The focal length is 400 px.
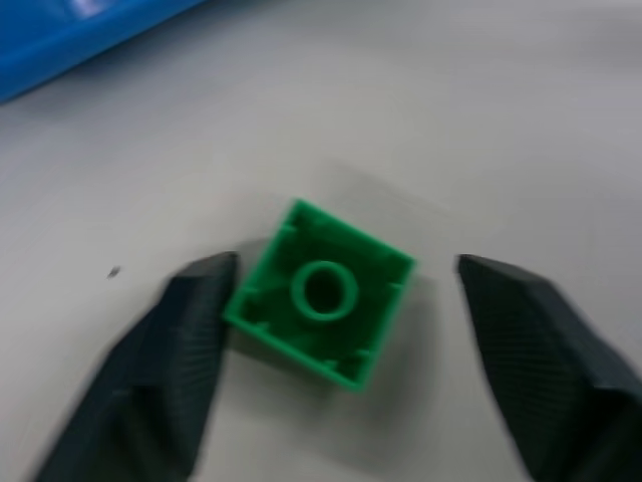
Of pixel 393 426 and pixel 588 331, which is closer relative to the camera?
pixel 588 331

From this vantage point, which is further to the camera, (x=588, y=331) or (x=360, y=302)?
(x=360, y=302)

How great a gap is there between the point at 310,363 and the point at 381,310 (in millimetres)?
22

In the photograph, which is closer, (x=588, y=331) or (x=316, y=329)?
(x=588, y=331)

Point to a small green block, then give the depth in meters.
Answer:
[321,293], 0.099 meters

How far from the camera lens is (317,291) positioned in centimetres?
9.9

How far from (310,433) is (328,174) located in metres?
0.071

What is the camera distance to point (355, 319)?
0.320 feet

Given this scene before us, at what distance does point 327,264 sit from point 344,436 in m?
0.040

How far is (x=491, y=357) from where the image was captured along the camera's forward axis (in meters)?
0.084

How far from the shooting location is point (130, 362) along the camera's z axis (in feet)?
0.213

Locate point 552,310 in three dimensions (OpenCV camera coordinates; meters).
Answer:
(0.041, 0.012, 0.070)

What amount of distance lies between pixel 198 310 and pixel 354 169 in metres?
0.068

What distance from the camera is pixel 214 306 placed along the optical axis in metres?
0.080

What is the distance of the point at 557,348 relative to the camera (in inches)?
2.56

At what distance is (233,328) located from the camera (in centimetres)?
9.9

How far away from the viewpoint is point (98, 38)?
0.341 ft

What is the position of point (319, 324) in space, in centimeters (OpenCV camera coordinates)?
(0.0, 2.0, 9.4)
